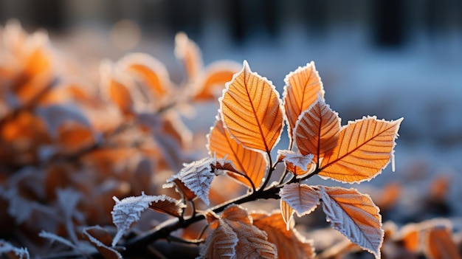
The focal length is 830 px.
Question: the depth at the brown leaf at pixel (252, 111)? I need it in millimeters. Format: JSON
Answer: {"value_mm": 604}

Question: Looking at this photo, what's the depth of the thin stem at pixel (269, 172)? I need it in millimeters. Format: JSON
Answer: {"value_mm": 614}

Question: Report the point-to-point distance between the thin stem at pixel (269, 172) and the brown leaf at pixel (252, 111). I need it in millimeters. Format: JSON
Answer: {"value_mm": 48}

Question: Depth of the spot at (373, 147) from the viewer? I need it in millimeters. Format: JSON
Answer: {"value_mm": 599}

